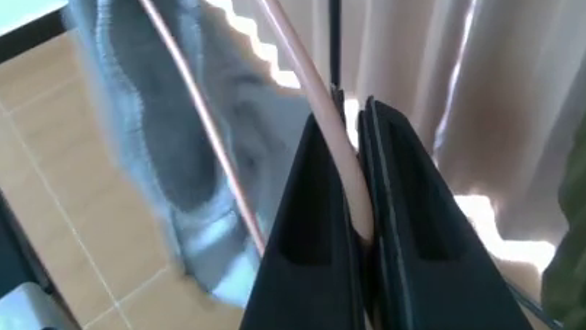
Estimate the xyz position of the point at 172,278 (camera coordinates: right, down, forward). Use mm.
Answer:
(-302, 283, 1211)

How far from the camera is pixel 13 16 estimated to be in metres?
1.799

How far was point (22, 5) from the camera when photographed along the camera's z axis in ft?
5.880

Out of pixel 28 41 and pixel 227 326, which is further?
pixel 28 41

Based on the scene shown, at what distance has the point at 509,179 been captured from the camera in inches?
36.94

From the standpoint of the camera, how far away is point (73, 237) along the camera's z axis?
131.0 centimetres

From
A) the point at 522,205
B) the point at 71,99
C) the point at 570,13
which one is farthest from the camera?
the point at 71,99

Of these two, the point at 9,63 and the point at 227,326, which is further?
the point at 9,63

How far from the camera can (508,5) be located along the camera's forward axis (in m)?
0.671

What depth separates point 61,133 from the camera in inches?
60.85

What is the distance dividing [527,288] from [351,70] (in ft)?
2.040

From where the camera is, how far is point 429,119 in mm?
983

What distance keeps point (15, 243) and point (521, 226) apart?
3.068 feet

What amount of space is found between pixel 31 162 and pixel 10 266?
47.41 inches

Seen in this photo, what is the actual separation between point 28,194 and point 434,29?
123.9 cm

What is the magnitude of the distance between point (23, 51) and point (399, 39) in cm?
156.9

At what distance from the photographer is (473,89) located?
2.750 feet

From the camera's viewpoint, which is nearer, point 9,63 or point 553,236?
point 553,236

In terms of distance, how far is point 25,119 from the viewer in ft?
5.255

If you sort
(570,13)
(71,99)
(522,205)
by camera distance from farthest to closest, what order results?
1. (71,99)
2. (522,205)
3. (570,13)

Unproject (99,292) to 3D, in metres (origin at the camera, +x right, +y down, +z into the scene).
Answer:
(-0.480, 0.317, 1.209)

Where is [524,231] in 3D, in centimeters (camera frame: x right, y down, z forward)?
(50.7, 14.7, 100.8)

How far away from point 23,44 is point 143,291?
1200 mm
